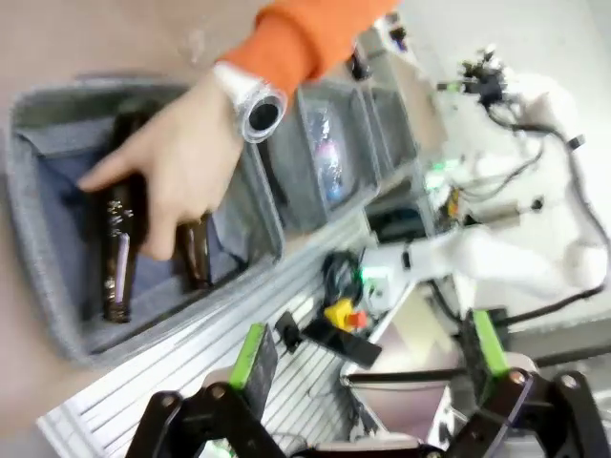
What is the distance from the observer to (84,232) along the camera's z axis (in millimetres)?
285

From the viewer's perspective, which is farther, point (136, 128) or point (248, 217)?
point (248, 217)

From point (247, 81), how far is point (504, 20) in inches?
127.85

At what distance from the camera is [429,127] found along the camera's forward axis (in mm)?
2142

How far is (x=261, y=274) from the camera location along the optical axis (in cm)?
38.2

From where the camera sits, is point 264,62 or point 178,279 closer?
point 264,62

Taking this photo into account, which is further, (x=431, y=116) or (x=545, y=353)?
(x=545, y=353)

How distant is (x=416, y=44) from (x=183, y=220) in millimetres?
3261

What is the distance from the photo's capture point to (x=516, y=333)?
3.373m

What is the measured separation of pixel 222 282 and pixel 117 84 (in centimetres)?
24.9

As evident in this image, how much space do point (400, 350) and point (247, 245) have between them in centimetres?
73.3

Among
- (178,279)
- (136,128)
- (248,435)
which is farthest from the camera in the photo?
(178,279)

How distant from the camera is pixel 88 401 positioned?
0.361m

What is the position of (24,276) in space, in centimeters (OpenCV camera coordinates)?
(-24.9, 3.7, 23.2)

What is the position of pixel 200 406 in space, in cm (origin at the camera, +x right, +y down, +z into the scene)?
(-3.1, 5.1, 9.0)

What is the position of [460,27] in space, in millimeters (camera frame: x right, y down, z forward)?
(1401, -1877, 2522)

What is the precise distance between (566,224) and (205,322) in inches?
131.20

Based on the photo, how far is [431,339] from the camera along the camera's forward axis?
114.6 centimetres

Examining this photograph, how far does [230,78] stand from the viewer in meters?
0.250

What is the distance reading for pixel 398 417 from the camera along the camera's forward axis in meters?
0.829

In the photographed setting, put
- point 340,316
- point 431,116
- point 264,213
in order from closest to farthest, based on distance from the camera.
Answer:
point 264,213, point 340,316, point 431,116

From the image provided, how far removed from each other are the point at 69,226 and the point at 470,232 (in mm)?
869

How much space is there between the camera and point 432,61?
2766mm
